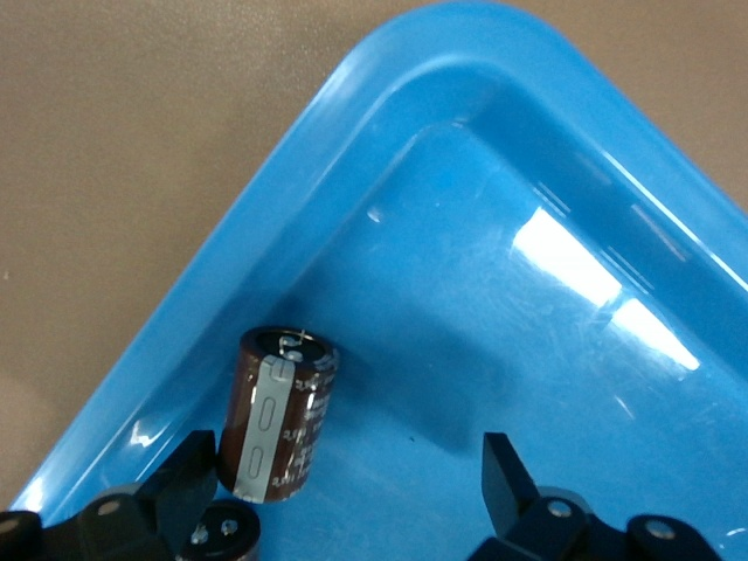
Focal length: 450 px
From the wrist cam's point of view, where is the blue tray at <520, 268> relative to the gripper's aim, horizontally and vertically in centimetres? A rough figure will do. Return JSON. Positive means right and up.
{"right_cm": 5, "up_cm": 7}
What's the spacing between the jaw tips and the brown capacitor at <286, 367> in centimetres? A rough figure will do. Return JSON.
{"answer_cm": 6}
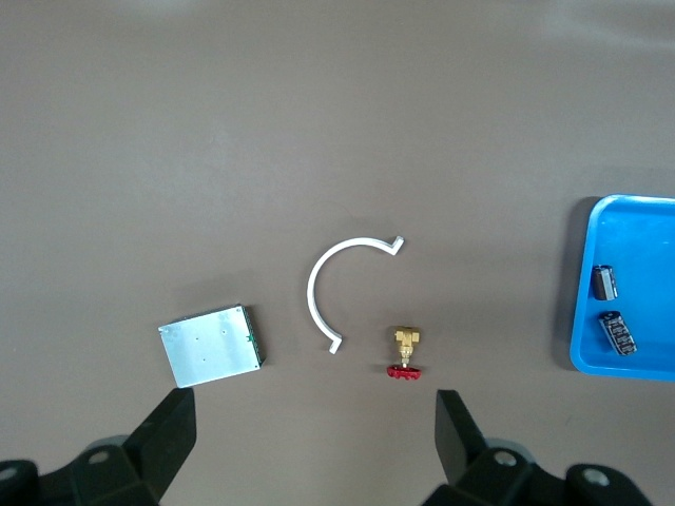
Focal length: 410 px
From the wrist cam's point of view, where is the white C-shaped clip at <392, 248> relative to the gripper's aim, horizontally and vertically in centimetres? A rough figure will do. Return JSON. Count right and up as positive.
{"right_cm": 8, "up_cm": 4}
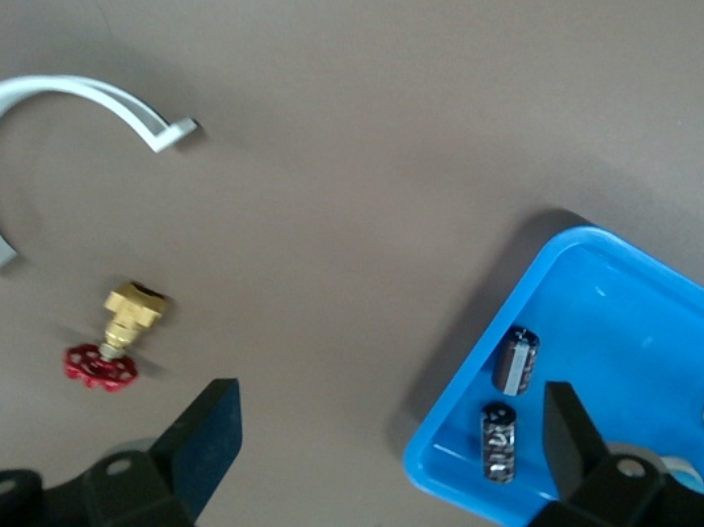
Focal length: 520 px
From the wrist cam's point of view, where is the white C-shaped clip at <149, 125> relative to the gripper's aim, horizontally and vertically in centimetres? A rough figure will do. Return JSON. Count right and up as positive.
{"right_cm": -18, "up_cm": 11}
